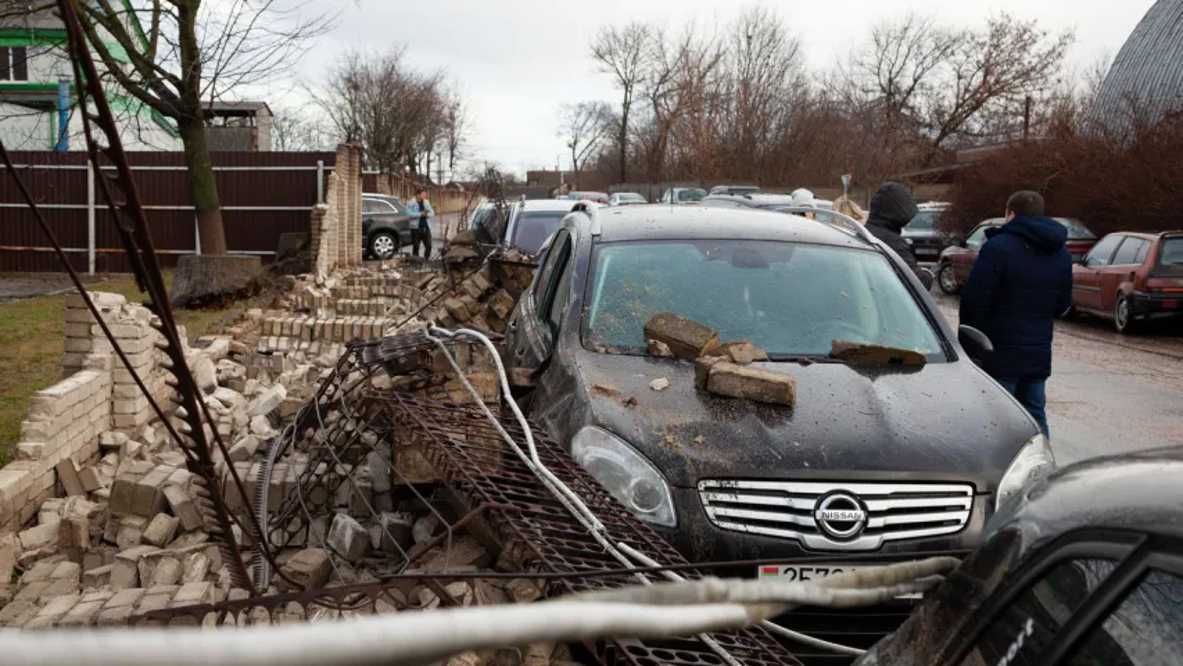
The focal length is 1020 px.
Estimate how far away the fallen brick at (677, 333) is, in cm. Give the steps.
Endpoints: (645, 322), (710, 350)
Actual size ≈ 31.0 cm
Apparent size = √((710 − 645)² + (350 − 322)²) = 71 px
Depth = focal length × actual size ÷ apparent size = 1020 × 31.0 ÷ 71 = 445.4 cm
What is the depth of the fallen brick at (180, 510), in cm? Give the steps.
Endpoints: (171, 484), (195, 529)
Actual size ≈ 25.4 cm
Apparent size = √((195 − 171)² + (529 − 484)²) = 51 px
Depth = focal length × actual size ÷ apparent size = 1020 × 25.4 ÷ 51 = 508.0 cm
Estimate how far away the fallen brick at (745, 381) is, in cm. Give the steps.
Endpoints: (706, 376), (796, 392)
Actual size ≈ 35.2 cm
Apparent size = √((796 − 706)² + (392 − 376)²) = 91 px
Depth = focal length × actual size ÷ apparent size = 1020 × 35.2 ÷ 91 = 394.5 cm
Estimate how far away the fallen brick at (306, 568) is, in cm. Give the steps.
Endpoints: (280, 568), (332, 568)
Actual size ≈ 21.0 cm
Apparent size = 332 − 280 = 52 px
Depth = focal length × actual size ÷ apparent size = 1020 × 21.0 ÷ 52 = 411.9 cm
